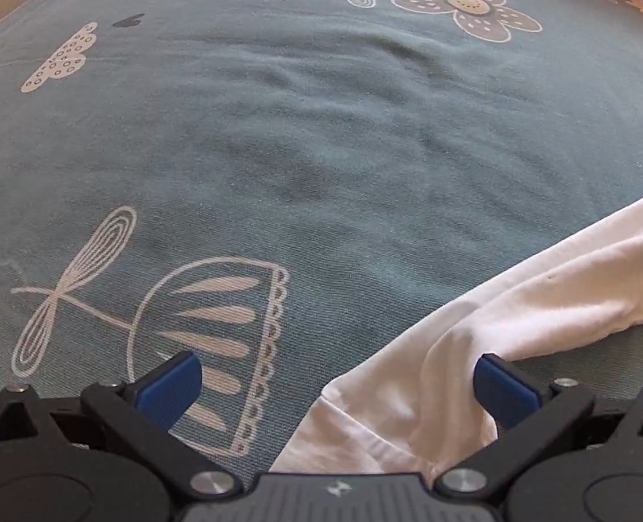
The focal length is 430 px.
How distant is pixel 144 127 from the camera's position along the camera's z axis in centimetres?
30.0

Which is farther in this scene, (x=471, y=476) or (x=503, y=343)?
(x=503, y=343)

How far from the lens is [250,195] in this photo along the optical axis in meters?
0.26

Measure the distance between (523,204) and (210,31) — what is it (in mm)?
342

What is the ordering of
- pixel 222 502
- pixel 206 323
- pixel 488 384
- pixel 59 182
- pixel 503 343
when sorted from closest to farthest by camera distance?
pixel 222 502, pixel 488 384, pixel 503 343, pixel 206 323, pixel 59 182

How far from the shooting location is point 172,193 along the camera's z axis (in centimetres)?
26.2

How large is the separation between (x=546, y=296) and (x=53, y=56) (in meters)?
0.54

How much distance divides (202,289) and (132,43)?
1.069 ft

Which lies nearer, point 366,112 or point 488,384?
point 488,384

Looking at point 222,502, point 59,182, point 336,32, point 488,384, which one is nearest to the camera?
point 222,502

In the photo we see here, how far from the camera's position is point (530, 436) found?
71mm

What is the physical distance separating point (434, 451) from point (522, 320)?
7.1 centimetres

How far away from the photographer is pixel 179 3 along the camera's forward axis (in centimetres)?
43.7

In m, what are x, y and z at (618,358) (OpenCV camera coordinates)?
(0.172, 0.058, 0.201)

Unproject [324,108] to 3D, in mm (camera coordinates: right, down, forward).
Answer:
(1, -115, 308)

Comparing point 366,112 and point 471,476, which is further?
point 366,112

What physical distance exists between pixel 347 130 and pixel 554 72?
0.798ft

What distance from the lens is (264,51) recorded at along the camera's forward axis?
1.170 feet

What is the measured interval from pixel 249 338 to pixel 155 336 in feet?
0.17

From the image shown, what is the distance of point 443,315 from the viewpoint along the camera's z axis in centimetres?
19.5

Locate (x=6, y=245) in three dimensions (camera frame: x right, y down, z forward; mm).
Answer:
(-224, -10, 242)

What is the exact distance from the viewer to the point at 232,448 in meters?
0.18

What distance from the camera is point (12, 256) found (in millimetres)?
237
